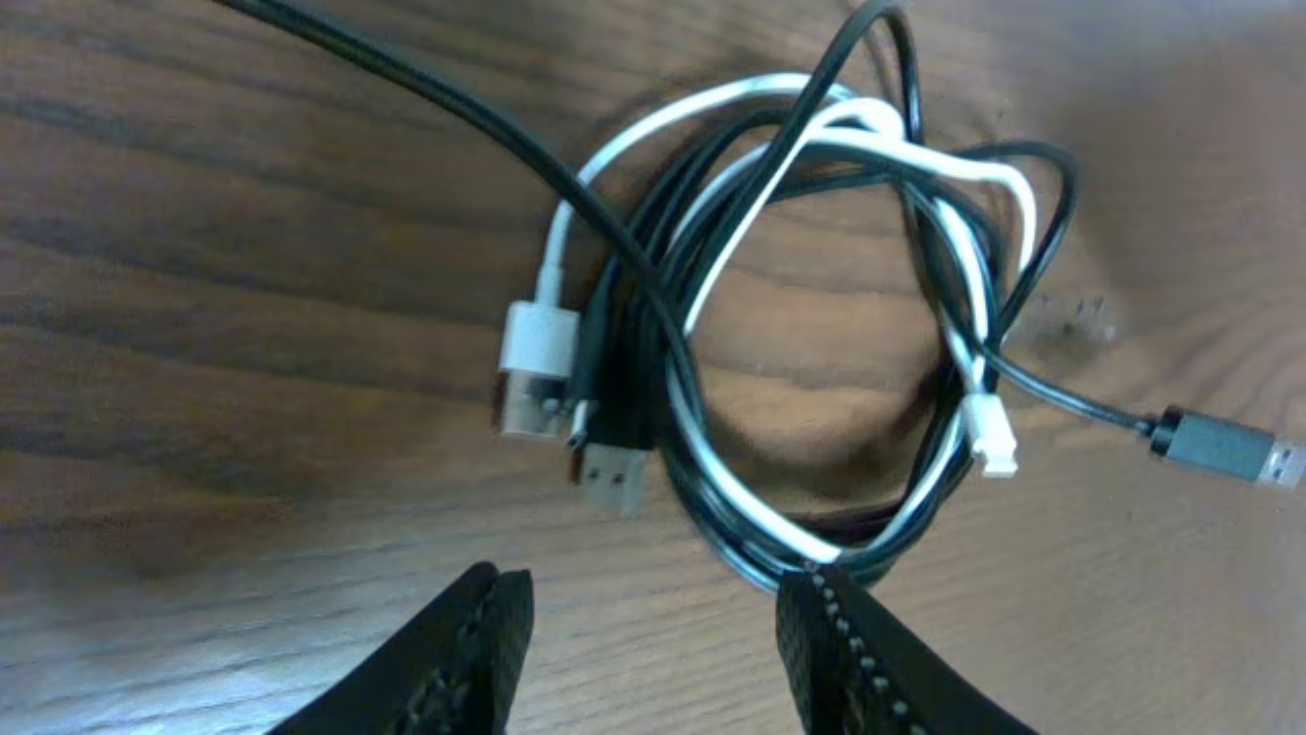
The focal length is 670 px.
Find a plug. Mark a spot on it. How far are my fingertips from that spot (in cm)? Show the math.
Where the fingertips would meet: pixel (651, 603), depth ≈ 9.5 cm
Plug: pixel (537, 354), depth ≈ 13.1 cm
Forward = object depth - fingertip depth = 13.1 - 9.5 = 3.6 cm
Right of the fingertips ≈ -2.3 cm
Down from the fingertips ≈ -3.7 cm
Distance = sqrt(forward^2 + right^2 + down^2) = sqrt(3.6^2 + (-2.3)^2 + (-3.7)^2) = 5.7 cm
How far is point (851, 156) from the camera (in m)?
0.165
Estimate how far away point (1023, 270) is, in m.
0.212
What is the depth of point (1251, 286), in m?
0.328
